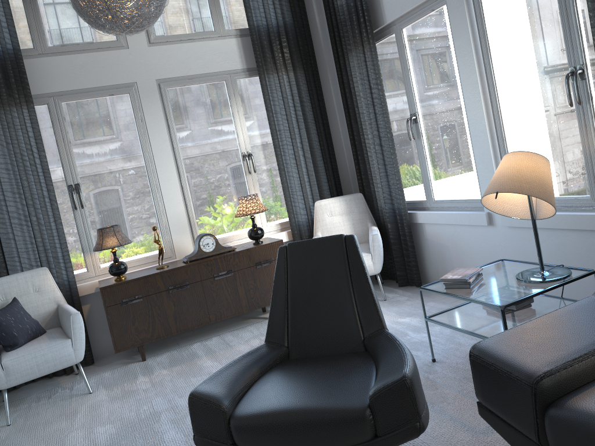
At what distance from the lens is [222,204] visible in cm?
445

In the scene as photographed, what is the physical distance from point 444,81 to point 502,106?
55 cm

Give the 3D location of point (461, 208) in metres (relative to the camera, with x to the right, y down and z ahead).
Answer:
(1.17, 0.05, 3.70)

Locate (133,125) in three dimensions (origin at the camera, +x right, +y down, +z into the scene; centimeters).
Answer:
(-133, -63, 418)

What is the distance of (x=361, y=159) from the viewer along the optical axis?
452cm

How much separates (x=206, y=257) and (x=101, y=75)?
166cm

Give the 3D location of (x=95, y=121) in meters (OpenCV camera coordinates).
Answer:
(-1.59, -0.64, 4.07)

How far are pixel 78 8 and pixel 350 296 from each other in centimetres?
194

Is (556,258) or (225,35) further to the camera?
(225,35)

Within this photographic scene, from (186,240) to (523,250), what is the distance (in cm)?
258

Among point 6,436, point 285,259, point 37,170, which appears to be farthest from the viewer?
point 37,170

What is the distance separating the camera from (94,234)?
406 cm

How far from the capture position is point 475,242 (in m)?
3.57

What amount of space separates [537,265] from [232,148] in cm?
270

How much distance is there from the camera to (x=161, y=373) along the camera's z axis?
11.1ft

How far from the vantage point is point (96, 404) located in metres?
3.09

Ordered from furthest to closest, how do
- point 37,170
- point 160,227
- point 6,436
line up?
point 160,227 > point 37,170 > point 6,436

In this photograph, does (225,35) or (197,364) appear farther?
(225,35)

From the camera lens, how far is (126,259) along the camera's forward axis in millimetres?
4145

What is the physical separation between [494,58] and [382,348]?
2047 millimetres

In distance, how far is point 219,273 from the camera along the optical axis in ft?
12.8

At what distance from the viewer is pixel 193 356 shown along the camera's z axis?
142 inches

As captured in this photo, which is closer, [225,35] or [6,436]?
[6,436]
